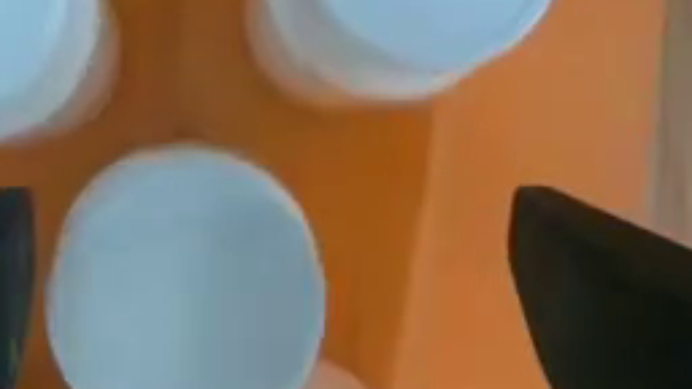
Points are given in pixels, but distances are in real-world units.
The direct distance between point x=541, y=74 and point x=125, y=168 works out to 4.4 inches.
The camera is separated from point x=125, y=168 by 4.4 inches.
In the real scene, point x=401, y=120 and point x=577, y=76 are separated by 1.6 inches, point to point.
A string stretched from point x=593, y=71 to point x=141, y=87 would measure 3.8 inches.
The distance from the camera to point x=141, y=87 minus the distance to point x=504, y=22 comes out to 2.4 inches.
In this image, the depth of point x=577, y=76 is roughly 7.8 inches.
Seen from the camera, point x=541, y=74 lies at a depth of 7.7 inches.
